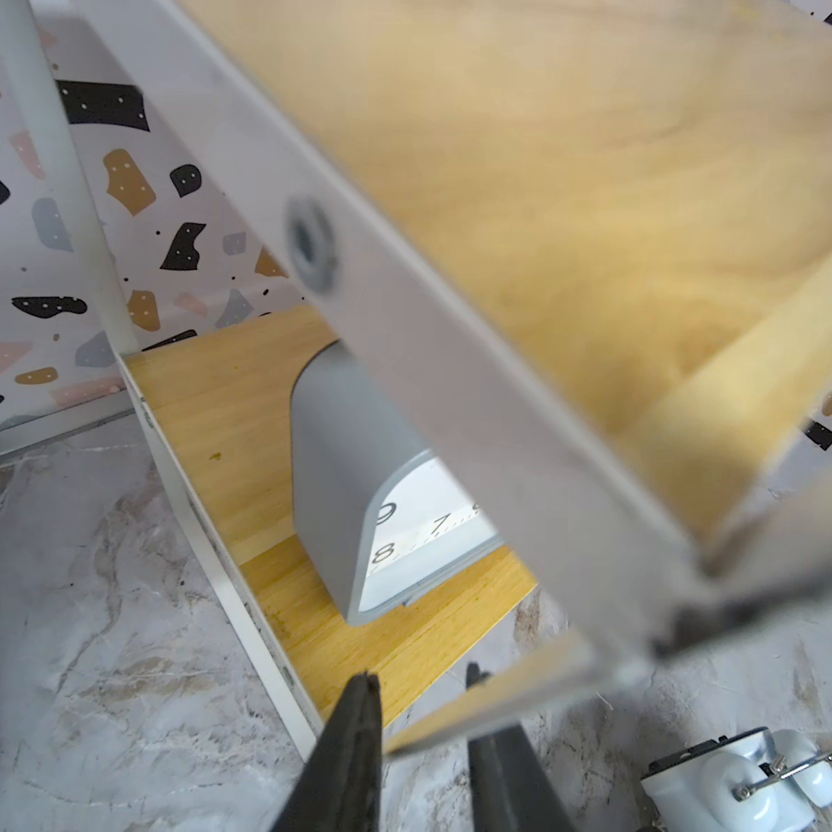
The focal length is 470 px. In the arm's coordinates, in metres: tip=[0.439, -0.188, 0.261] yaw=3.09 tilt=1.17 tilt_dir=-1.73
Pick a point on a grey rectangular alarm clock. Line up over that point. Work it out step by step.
Grey rectangular alarm clock: pixel (395, 530)
Spot straight below the gripper: (332, 795)
Gap right in the picture: about -0.004 m
Gap up in the picture: about 0.049 m
Picture right, in the arm's axes = (cos(yaw), sin(yaw)) = (cos(3.09), sin(3.09)) = (-0.999, 0.052)
Picture up, in the arm's axes = (-sin(yaw), cos(yaw)) = (-0.052, -0.999)
Move = gap right * picture right + gap up * picture up = -0.004 * (-0.999, 0.052) + 0.049 * (-0.052, -0.999) = (0.001, -0.049) m
Goal = tip + move = (0.439, -0.188) + (0.001, -0.049) = (0.440, -0.237) m
Distance to move = sqrt(0.001^2 + (-0.049)^2) = 0.049 m
Lined up before the move (within 0.02 m)? 0.049 >= 0.02, so no
